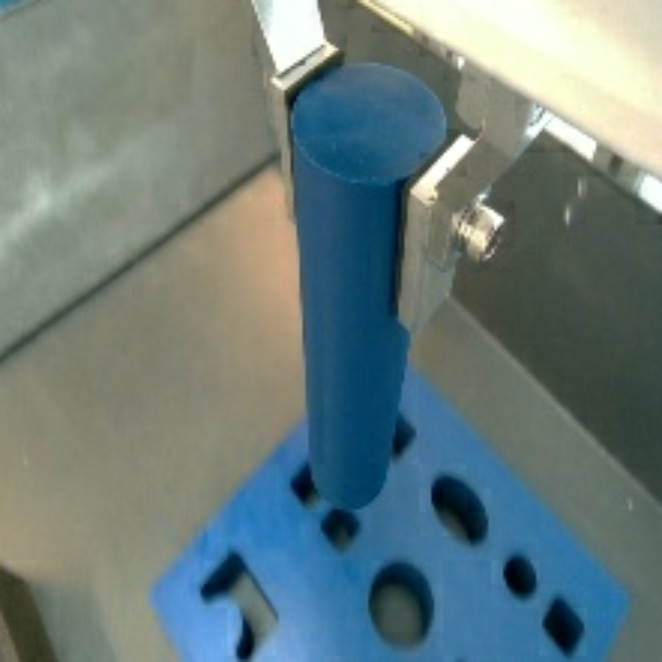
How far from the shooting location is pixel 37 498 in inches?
15.39

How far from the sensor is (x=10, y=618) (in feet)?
1.008

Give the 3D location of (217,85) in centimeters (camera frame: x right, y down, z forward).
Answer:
(-13.0, -21.1, 53.9)

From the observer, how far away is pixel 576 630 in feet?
0.989

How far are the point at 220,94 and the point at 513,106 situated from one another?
1.636 ft

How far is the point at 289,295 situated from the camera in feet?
1.583

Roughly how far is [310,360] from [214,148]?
43.2 cm

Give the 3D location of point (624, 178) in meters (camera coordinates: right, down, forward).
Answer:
(0.200, -0.078, 0.313)

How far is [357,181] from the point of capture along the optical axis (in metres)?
0.109

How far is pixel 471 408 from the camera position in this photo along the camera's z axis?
0.423m

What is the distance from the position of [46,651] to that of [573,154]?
462 millimetres

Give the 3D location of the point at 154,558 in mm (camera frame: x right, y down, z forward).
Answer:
(-140, 135, 367)

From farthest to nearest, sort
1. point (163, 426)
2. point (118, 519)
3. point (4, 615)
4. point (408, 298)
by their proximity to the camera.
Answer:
point (163, 426), point (118, 519), point (4, 615), point (408, 298)

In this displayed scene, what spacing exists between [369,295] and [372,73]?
4.6 centimetres

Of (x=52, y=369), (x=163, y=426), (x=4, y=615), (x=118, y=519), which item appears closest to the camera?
(x=4, y=615)

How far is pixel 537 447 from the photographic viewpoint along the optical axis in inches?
15.94

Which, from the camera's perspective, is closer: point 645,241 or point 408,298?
point 408,298

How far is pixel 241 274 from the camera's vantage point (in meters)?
0.495

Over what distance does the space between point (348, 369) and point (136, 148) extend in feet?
1.433

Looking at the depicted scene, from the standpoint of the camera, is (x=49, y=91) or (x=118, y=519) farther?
(x=49, y=91)

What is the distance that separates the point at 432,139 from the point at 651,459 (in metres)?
0.369

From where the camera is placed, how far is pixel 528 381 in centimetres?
43.4

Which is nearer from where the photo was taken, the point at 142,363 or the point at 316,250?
the point at 316,250
